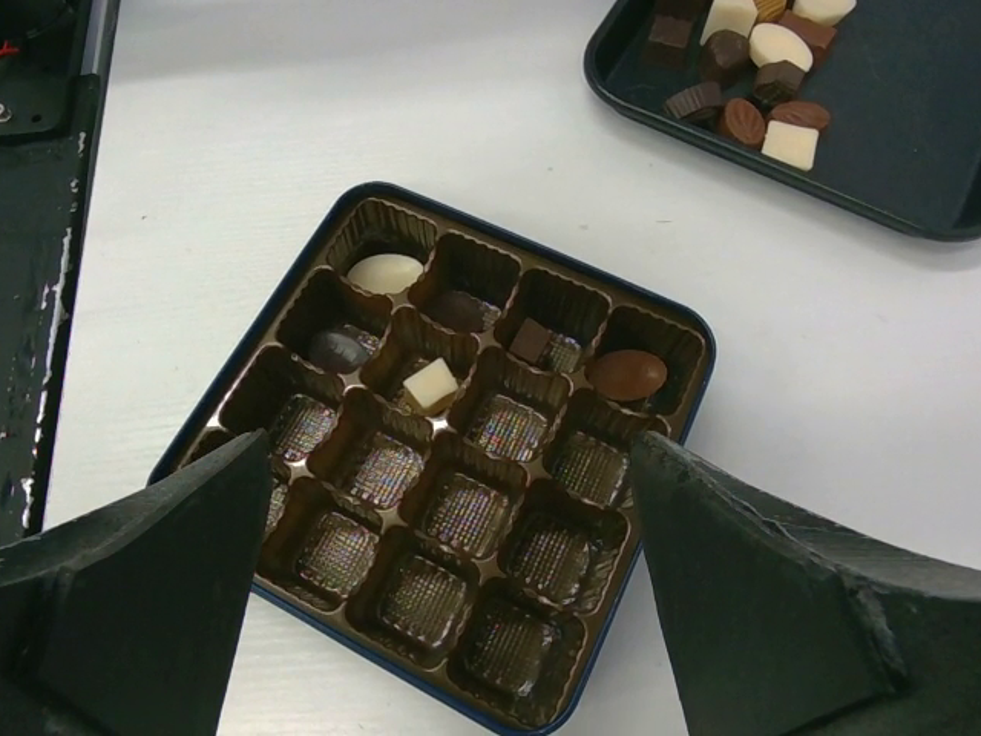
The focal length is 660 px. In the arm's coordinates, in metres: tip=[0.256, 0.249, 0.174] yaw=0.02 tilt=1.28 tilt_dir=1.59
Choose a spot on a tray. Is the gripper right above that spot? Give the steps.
Tray: pixel (934, 83)
Spot straight below the gripper: (455, 545)
Error right in the picture ≈ 0.287 m
Error up in the picture ≈ 0.268 m
Picture right, in the arm's axes = (cos(yaw), sin(yaw)) = (cos(0.02), sin(0.02)) = (1.000, 0.020)
Picture up, in the arm's axes = (-sin(yaw), cos(yaw)) = (-0.020, 1.000)
Move = error right × picture right + error up × picture up = 0.287 × (1.000, 0.020) + 0.268 × (-0.020, 1.000) = (0.282, 0.274) m
New position = tip + move = (0.256, 0.249) + (0.282, 0.274) = (0.538, 0.523) m
Distance to move = √(0.282² + 0.274²) = 0.393 m
Lined up (within 0.02 m)? 0.393 ≥ 0.02, so no
